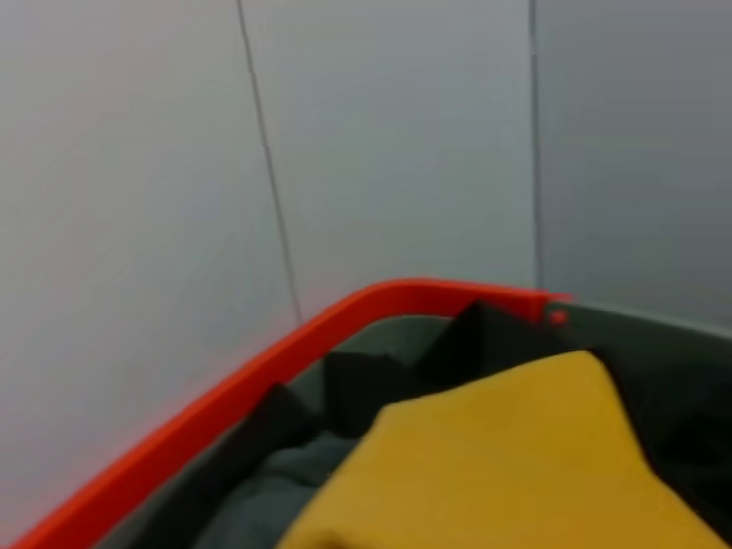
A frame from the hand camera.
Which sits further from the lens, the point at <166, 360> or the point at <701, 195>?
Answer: The point at <701, 195>
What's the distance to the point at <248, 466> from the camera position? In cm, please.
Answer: Around 34.1 centimetres
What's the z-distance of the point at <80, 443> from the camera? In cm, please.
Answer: Around 31.4 centimetres
